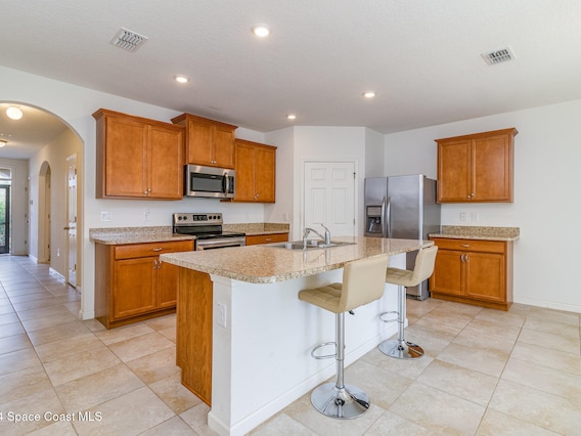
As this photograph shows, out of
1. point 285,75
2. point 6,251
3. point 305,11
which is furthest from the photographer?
point 6,251

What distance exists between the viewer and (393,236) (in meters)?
4.52

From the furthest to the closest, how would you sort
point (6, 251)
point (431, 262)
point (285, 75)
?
point (6, 251), point (285, 75), point (431, 262)

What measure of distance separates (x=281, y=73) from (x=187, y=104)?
156 cm

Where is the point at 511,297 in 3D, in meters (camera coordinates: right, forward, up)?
(2.96, 4.18, -1.06)

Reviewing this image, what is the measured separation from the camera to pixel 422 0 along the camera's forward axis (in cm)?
204

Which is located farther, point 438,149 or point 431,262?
point 438,149

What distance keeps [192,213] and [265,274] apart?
3380mm

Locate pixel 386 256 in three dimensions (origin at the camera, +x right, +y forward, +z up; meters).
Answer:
(0.62, 2.04, -0.25)

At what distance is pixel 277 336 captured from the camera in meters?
1.94

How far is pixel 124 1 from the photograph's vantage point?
2080mm

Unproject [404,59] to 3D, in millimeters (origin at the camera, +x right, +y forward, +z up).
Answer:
(1029, 2828, 1425)

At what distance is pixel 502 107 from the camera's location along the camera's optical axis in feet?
13.4

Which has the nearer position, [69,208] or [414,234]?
[414,234]

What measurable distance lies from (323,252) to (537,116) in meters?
3.81

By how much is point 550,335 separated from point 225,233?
13.1ft

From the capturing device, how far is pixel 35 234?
24.7 ft

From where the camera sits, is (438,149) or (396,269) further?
(438,149)

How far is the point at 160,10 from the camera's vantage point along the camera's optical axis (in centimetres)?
217

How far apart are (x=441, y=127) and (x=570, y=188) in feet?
6.00

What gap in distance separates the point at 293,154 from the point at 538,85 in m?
3.18

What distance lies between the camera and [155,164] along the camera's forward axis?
12.7 ft

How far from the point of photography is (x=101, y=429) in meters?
1.78
